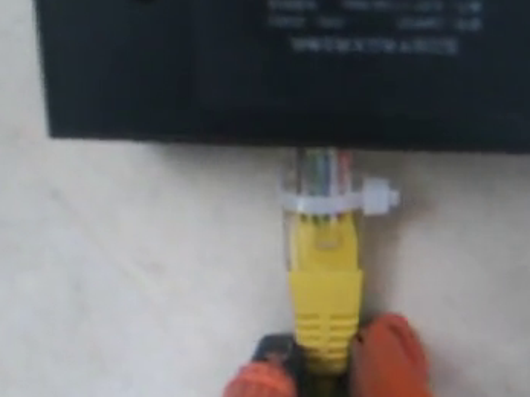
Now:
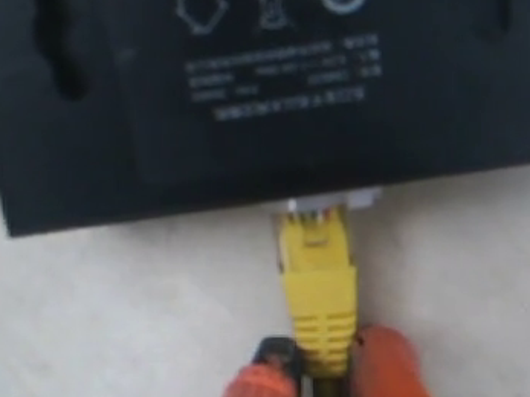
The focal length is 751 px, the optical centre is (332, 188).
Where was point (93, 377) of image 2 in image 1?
[204, 273]
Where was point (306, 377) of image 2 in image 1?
on the gripper
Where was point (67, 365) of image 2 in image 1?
[177, 258]
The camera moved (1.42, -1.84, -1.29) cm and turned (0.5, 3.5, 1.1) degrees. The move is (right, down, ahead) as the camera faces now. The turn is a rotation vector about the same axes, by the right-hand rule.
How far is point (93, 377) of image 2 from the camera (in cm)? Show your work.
Same point in image 1: (204, 273)
Lens distortion: small
Corrected for the turn = (204, 273) rotated by (-0.5, -3.5, -1.1) degrees = (158, 284)
Parallax in y = 284 − 377 = -93 px
Pixels from centre = 284 − 188 = 96 px
Depth = (focal length × move down − pixels from centre × move ahead) ÷ parallax = (751 × (-1.84) − 96 × (-1.29)) ÷ (-93) = (-1381.84 − (-123.84)) ÷ (-93) = -1258 ÷ (-93) = 13.5 cm
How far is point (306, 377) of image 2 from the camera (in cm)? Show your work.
Same point in image 1: it moves with the camera, so can't triangulate
Depth by eye ≈ 9.9 cm
